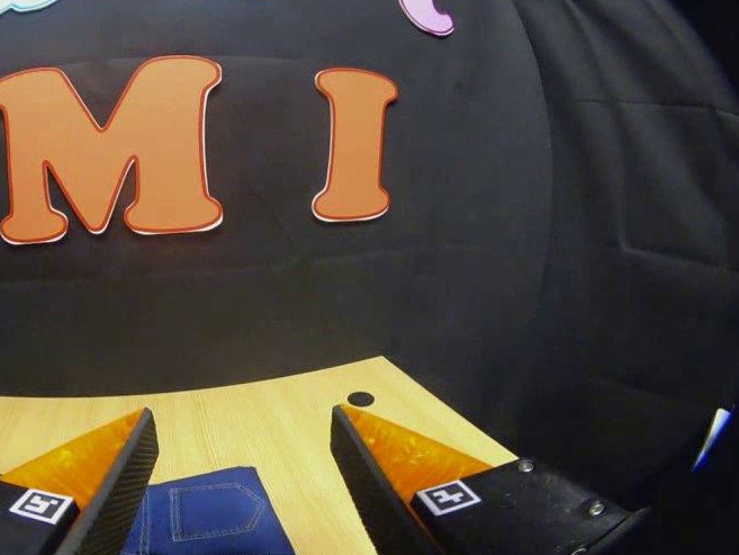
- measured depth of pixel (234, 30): 15.6 inches
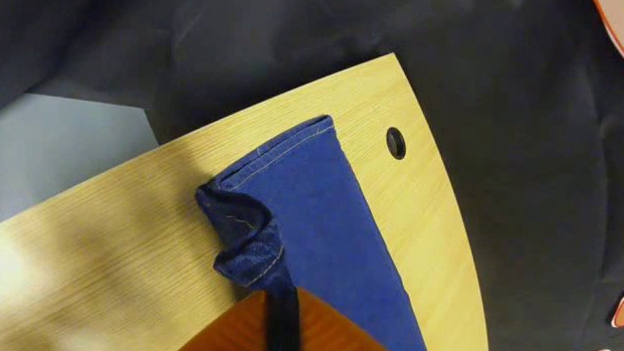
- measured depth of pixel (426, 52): 20.3 inches
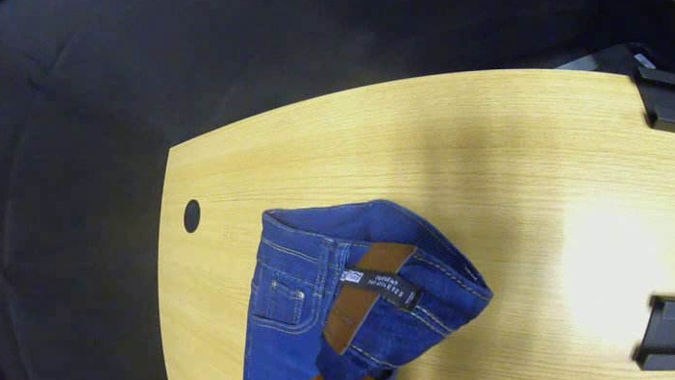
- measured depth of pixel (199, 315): 15.0 inches
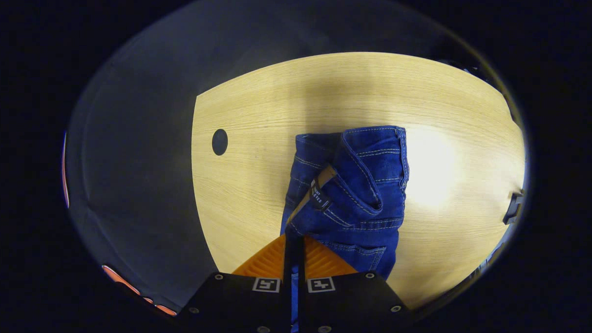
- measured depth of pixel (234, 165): 10.0 inches
